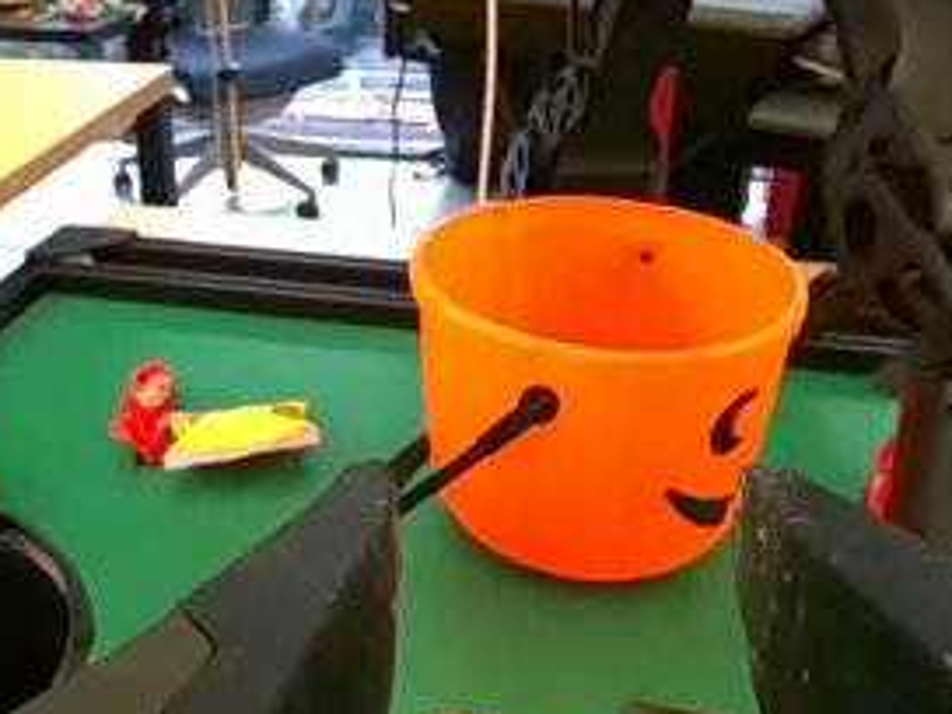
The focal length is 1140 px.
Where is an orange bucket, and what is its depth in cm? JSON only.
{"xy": [607, 299], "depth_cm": 60.1}
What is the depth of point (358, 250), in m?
0.827
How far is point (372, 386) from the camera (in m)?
0.678
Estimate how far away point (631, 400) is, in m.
0.447
